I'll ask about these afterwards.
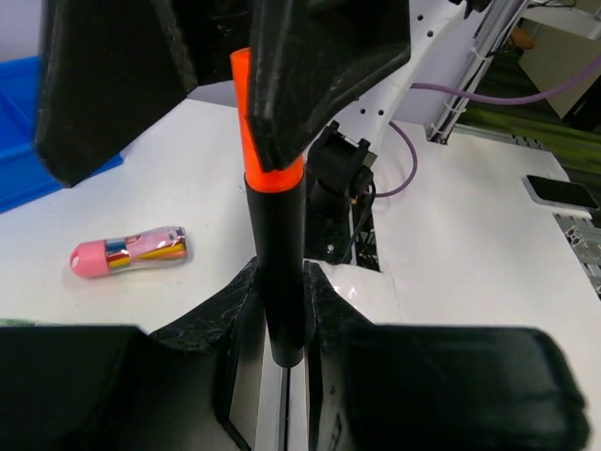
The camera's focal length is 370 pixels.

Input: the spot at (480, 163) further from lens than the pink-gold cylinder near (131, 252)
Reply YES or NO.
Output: YES
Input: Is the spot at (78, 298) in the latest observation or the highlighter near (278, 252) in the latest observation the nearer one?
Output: highlighter near (278, 252) in the latest observation
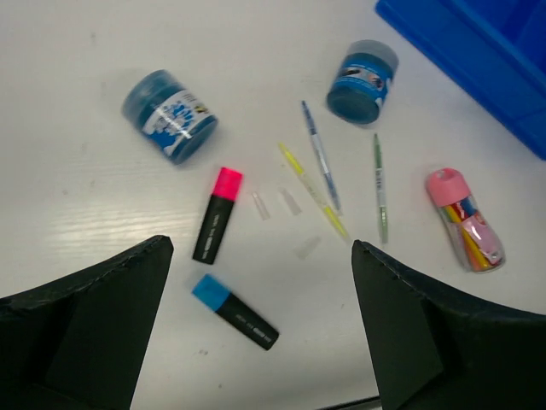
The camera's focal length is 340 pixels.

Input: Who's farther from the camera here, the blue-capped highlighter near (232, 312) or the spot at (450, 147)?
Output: spot at (450, 147)
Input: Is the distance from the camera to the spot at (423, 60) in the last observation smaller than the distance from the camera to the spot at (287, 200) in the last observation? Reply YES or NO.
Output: NO
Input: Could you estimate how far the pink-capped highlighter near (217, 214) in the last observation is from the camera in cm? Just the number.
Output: 35
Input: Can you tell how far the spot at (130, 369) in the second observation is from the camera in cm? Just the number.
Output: 11
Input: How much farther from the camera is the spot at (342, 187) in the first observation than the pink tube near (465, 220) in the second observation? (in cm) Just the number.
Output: 8
